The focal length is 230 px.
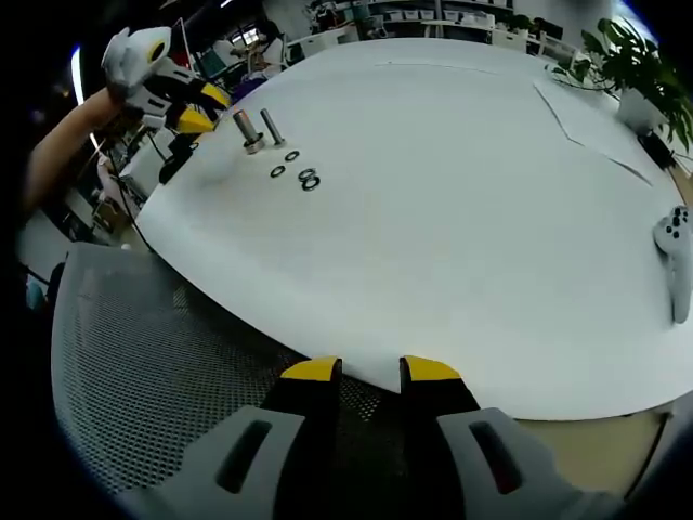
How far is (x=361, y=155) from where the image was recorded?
0.219 meters

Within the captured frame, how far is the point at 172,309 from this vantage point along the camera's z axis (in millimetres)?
180

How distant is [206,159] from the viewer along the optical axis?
1.125ft

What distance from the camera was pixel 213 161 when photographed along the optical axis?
322 mm

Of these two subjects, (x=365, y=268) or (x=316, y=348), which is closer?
(x=316, y=348)

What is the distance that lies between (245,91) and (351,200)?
2187 millimetres

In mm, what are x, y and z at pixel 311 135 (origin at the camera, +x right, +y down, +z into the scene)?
(-63, -162, 266)

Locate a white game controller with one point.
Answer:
[677, 260]

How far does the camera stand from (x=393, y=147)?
0.216 m

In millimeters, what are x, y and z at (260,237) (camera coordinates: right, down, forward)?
(-90, -19, 194)

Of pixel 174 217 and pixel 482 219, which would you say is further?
pixel 174 217

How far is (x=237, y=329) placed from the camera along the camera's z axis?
0.155m

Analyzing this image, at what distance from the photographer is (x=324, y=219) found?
0.186 metres

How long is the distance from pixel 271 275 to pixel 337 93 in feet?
1.163

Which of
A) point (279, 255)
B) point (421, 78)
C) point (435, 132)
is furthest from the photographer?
point (421, 78)

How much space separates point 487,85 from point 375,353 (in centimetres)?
46.8

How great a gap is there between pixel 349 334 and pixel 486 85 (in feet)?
1.518

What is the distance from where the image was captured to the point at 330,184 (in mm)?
206
